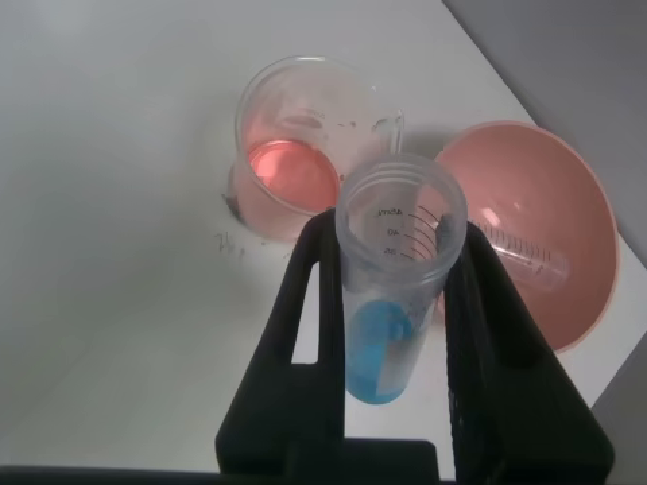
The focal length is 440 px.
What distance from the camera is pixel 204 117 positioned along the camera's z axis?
0.302 metres

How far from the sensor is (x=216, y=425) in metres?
0.275

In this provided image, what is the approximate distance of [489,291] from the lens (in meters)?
0.092

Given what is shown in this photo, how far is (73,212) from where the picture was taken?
0.275 metres

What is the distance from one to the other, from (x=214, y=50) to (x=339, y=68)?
13.8 cm

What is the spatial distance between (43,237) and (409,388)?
0.831 ft

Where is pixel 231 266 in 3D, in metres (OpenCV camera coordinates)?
(-0.059, 0.016, 0.291)

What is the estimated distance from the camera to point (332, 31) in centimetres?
33.4

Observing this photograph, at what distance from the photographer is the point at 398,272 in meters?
0.101

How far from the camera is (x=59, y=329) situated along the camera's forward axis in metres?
0.264

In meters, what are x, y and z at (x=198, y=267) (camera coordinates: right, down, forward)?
(-0.079, 0.016, 0.287)

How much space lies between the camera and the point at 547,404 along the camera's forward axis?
69 mm

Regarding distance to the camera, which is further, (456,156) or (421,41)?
(421,41)

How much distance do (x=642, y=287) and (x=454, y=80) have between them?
252mm

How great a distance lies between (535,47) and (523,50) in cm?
1.1

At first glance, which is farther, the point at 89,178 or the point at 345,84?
the point at 89,178

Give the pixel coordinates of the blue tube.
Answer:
(388, 313)

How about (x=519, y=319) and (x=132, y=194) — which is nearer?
(x=519, y=319)
